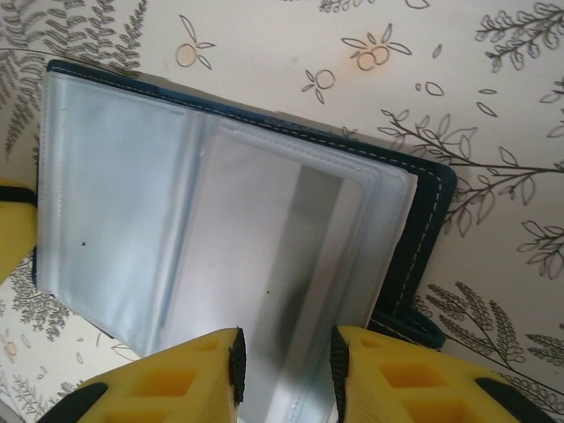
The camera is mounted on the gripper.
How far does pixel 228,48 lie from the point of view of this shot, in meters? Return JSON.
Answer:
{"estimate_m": 0.114}
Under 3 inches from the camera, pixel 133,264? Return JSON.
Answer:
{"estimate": false}
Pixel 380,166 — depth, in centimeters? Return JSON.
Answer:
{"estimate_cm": 9.0}
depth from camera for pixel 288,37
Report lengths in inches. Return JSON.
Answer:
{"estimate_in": 4.2}
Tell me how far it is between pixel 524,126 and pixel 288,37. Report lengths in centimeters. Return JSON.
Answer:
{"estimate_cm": 7.0}
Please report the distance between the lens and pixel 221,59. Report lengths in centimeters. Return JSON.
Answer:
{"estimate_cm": 11.5}
